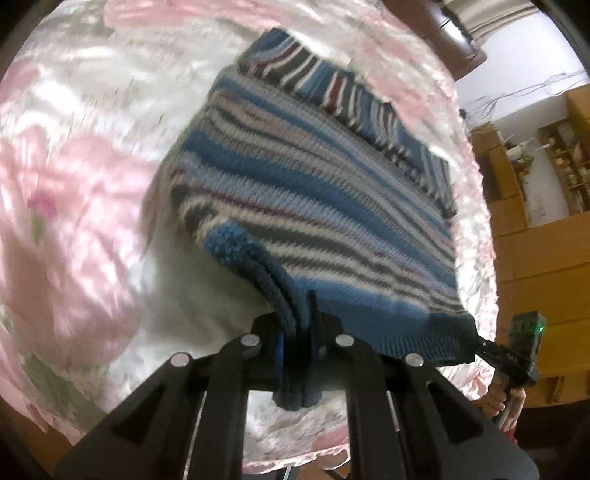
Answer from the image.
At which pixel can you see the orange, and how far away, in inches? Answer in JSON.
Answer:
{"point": null, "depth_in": null}
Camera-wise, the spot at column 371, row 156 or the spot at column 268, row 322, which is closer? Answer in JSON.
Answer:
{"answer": "spot at column 268, row 322"}
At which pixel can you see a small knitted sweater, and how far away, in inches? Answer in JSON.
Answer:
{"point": [313, 184], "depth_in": 8.7}
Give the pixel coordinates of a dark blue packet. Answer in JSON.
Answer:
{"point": null}
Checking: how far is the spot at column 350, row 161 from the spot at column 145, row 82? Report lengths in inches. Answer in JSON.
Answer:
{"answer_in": 10.6}
